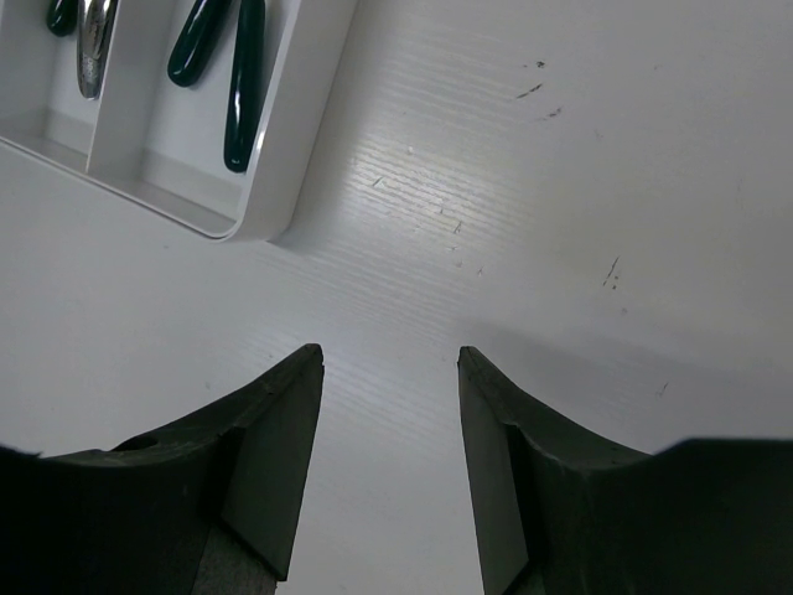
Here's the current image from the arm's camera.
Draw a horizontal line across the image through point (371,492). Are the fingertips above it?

yes

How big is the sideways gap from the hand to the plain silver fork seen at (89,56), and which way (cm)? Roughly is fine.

left 18 cm

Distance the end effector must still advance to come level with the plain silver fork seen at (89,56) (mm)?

198 mm

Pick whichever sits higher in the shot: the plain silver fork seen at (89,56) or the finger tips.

the plain silver fork seen at (89,56)

